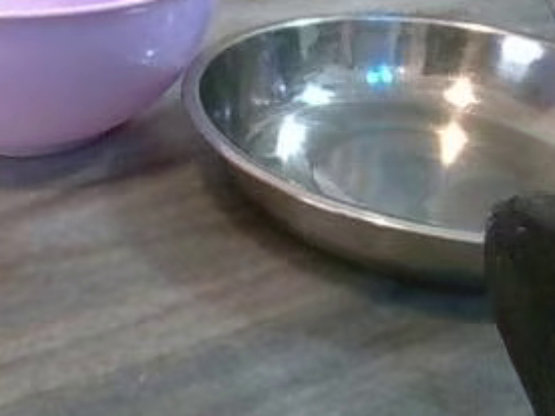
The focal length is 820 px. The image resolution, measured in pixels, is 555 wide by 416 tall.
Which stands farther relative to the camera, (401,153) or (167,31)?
(401,153)

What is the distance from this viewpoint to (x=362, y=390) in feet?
0.620

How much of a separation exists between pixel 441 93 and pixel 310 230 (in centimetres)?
10.5

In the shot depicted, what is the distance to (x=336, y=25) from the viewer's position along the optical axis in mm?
300

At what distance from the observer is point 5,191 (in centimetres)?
24.3

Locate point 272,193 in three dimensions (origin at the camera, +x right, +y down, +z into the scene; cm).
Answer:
(-0.2, -0.4, 21.7)

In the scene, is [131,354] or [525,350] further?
[131,354]

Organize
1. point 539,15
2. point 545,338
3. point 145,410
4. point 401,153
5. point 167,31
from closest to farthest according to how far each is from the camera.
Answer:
1. point 545,338
2. point 145,410
3. point 167,31
4. point 401,153
5. point 539,15

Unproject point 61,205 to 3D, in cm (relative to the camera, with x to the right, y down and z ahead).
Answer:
(-6.5, -0.1, 23.9)

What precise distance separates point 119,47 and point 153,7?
1.5cm

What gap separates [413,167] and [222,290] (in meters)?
0.090

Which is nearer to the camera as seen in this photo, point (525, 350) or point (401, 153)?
point (525, 350)

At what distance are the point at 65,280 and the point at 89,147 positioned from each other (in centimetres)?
7.0

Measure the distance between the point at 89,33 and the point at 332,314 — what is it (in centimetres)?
9.9

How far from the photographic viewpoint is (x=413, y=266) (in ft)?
0.695

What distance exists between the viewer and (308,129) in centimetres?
27.5

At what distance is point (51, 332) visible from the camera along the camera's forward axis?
0.636 feet

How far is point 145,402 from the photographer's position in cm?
17.8

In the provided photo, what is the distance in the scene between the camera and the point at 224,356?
193mm

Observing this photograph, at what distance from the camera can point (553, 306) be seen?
0.299 feet

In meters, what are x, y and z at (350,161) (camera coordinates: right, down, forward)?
(0.023, -0.015, 0.268)

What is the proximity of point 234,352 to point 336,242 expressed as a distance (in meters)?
0.042

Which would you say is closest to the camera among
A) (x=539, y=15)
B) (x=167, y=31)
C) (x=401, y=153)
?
(x=167, y=31)
